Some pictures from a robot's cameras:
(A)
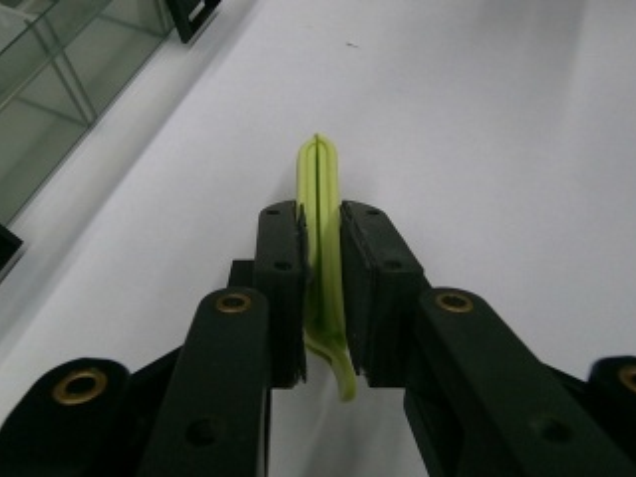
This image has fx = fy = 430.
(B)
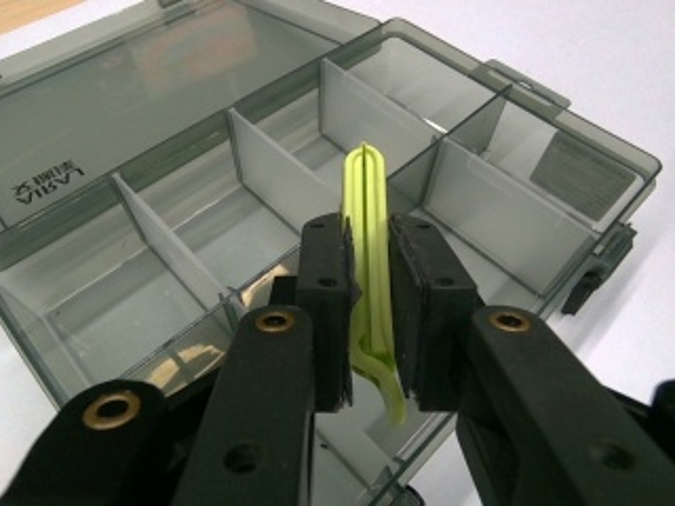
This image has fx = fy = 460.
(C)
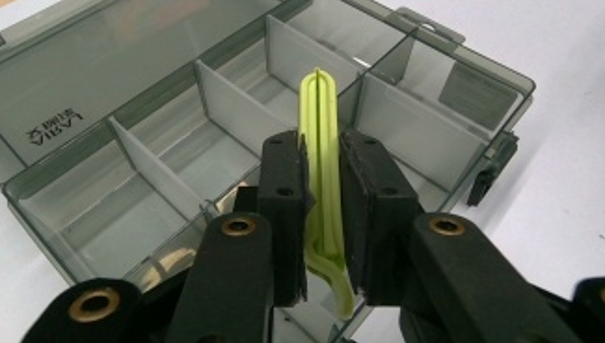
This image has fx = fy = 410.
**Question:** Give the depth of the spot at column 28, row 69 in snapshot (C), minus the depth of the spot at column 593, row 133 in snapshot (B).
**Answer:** 58 mm

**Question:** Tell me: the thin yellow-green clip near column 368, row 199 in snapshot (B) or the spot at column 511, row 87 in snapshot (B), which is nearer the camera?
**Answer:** the thin yellow-green clip near column 368, row 199 in snapshot (B)

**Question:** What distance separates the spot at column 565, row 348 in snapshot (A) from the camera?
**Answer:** approx. 123 mm

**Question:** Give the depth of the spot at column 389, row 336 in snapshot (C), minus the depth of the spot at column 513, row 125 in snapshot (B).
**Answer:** -33 mm

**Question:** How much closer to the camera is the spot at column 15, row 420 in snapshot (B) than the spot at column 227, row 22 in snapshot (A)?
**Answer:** 24 mm

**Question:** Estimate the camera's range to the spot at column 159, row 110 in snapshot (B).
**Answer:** approx. 227 mm

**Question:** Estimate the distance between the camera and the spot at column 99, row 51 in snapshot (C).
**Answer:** approx. 248 mm

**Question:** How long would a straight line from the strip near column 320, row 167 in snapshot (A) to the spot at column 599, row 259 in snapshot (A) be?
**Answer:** approx. 93 mm

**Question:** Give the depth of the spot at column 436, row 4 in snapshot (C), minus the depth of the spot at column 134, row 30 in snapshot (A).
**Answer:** 149 mm

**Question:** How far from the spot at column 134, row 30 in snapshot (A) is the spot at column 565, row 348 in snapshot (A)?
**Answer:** approx. 167 mm

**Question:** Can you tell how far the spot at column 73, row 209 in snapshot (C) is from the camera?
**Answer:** approx. 187 mm

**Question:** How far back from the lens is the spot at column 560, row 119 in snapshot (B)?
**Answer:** approx. 186 mm

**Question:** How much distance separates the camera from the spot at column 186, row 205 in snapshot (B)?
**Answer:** approx. 194 mm

